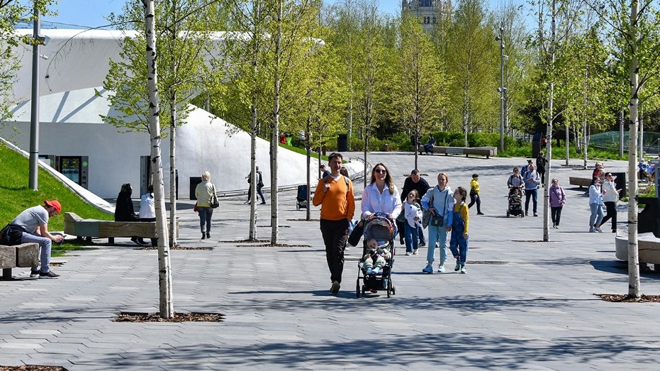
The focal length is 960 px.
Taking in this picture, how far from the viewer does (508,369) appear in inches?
296

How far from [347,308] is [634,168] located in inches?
164

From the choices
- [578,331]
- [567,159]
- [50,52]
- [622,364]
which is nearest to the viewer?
[622,364]

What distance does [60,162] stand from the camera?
141 ft

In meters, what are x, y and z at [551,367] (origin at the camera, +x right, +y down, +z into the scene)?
(1.76, 1.45, 7.63)

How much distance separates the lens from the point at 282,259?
18.0 m

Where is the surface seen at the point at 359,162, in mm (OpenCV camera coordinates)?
(1754, -1378, 56406)

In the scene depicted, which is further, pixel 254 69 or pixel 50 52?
pixel 50 52

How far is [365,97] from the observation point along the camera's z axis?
5066cm

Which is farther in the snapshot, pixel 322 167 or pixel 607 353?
pixel 322 167

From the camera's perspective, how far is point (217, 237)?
79.6 feet

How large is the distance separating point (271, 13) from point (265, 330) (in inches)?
535

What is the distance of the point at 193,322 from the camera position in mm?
9664

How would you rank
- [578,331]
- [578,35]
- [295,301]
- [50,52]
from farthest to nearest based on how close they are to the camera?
[50,52]
[578,35]
[295,301]
[578,331]

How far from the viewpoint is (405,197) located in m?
20.9

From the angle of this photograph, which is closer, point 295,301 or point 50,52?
point 295,301

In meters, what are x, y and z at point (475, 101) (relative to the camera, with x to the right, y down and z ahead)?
(11.37, -6.60, 74.88)

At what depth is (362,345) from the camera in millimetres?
8500

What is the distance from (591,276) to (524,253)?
14.4ft

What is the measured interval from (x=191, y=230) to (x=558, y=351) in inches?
769

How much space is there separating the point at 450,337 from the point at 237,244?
1345 centimetres

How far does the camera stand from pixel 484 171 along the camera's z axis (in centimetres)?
4988

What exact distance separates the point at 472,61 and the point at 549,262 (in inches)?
2284
